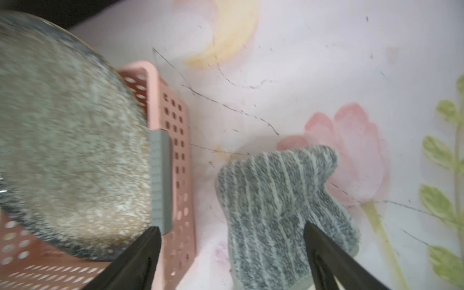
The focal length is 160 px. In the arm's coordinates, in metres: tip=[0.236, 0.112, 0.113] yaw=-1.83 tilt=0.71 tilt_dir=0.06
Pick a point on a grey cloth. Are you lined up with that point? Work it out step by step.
Grey cloth: pixel (273, 193)
Where the gripper would land if lowered vertically: (245, 215)
Offset right in the image ~ 0.024 m
Offset up in the image ~ 0.018 m
Image right, in the arm's axes = (cos(yaw), sin(yaw)) = (cos(-1.83), sin(-1.83)) = (-0.256, -0.967)
Image up, in the arm's axes = (-sin(yaw), cos(yaw)) = (0.967, -0.256)
Move = offset right * image right + offset up * image up = 0.024 * (-0.256, -0.967) + 0.018 * (0.967, -0.256) = (0.011, -0.028) m
Target = tip + move = (0.236, 0.112) + (0.011, -0.028) = (0.247, 0.084) m
Length of the move = sqrt(0.011**2 + (-0.028)**2) = 0.030 m
Lined up (within 0.02 m)? 0.030 >= 0.02, so no
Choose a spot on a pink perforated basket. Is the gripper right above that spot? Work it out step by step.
Pink perforated basket: pixel (37, 267)
Where the gripper would land if lowered vertically: (245, 215)
Offset right in the image ~ -0.304 m
Offset up in the image ~ -0.088 m
Image right, in the arm's axes = (cos(yaw), sin(yaw)) = (cos(-1.83), sin(-1.83)) = (-0.256, -0.967)
Image up, in the arm's axes = (-sin(yaw), cos(yaw)) = (0.967, -0.256)
Move = offset right * image right + offset up * image up = -0.304 * (-0.256, -0.967) + (-0.088) * (0.967, -0.256) = (-0.007, 0.316) m
Target = tip + move = (0.236, 0.112) + (-0.007, 0.316) = (0.229, 0.428) m
Length of the move = sqrt((-0.007)**2 + 0.316**2) = 0.316 m
Lined up (within 0.02 m)? 0.316 >= 0.02, so no
